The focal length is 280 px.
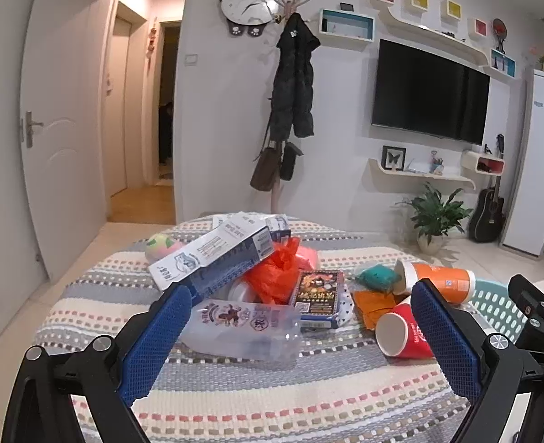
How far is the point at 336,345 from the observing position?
28.7cm

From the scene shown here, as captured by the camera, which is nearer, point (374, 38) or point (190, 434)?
point (190, 434)

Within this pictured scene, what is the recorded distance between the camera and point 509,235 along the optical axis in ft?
6.207

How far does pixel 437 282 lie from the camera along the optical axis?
1.031 ft

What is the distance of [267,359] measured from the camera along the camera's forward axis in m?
0.252

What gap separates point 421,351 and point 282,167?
1.438 m

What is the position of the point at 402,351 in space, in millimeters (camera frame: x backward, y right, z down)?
(-243, 130, 136)

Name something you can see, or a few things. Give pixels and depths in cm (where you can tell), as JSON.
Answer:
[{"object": "dark printed box", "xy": [320, 296], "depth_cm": 31.7}, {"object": "blue-and-white carton", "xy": [215, 254], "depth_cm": 28.3}, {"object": "clear plastic bottle", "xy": [243, 326]}, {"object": "striped cloth", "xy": [256, 416], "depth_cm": 20.2}, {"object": "orange plastic bag", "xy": [276, 274], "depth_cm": 30.9}]

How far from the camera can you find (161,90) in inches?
120.57

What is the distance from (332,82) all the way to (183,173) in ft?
3.853

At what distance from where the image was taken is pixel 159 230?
2.122m

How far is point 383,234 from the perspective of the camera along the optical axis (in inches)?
82.80

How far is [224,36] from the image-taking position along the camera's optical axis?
1504 millimetres

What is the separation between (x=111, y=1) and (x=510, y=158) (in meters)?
3.894

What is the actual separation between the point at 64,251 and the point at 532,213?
12.049 ft

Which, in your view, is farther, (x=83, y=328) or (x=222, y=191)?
(x=222, y=191)

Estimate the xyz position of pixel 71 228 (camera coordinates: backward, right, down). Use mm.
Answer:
(-1607, -1416, 68)

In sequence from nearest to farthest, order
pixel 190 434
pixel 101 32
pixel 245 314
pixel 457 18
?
pixel 190 434 < pixel 245 314 < pixel 457 18 < pixel 101 32
